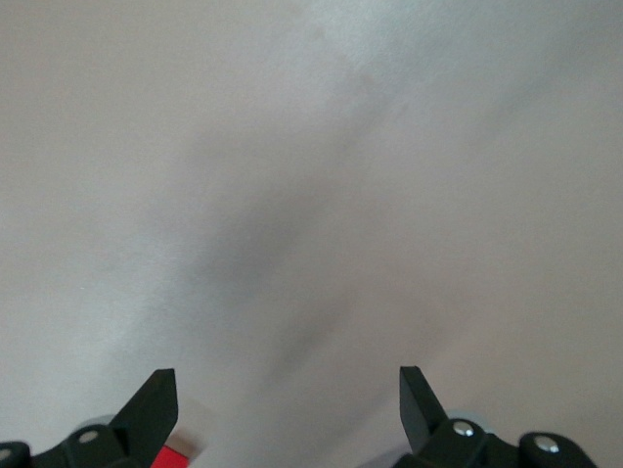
**Question:** Which has the lower depth value, pixel (x=300, y=321) or pixel (x=88, y=33)?
**Answer:** pixel (x=88, y=33)

**Question:** How far does pixel (x=140, y=237) lie from the point of view of this shot?
**Answer:** 0.311 m

**Question:** distance pixel (x=300, y=321) and pixel (x=168, y=221)
**Answer:** 0.141 m

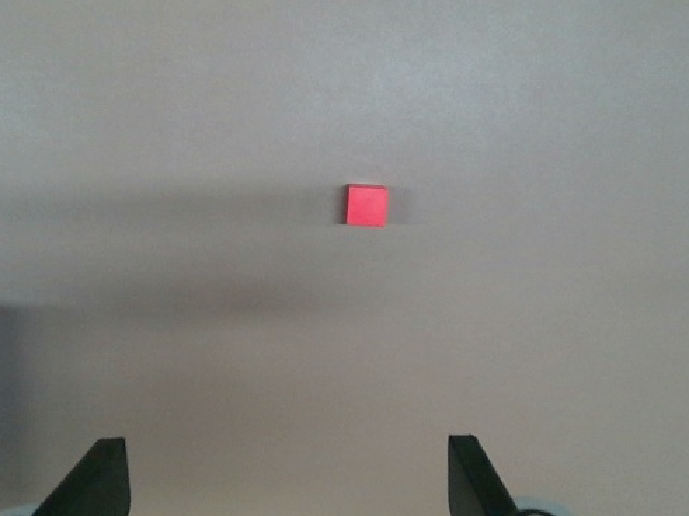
**Question:** How far does the red cube @ (x=364, y=204) lie from the point of view of this shot?
**Answer:** 0.498 m

**Question:** distance the red cube @ (x=364, y=204) and pixel (x=583, y=295)
**Answer:** 0.247 m

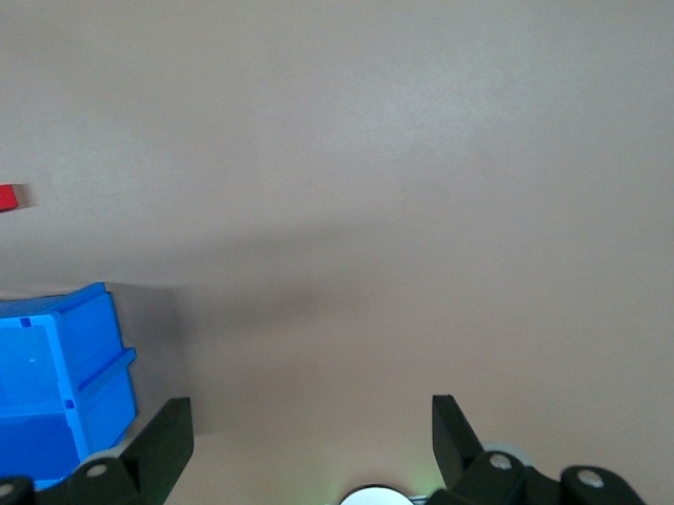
**Question:** How far does pixel (x=219, y=480) lie from the point of view of this shot?
**Answer:** 0.717 m

**Question:** distance pixel (x=326, y=254) and the red cube @ (x=10, y=196)
**Answer:** 0.485 m

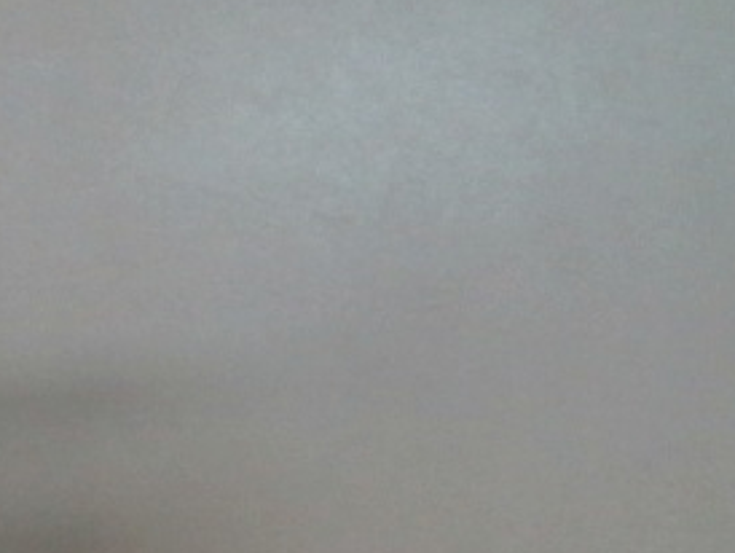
**Question:** How far does pixel (x=114, y=484) lie from the point of view of this shot?
**Answer:** 0.592 m

**Question:** distance pixel (x=578, y=259) and pixel (x=114, y=484)
**Answer:** 0.300 m

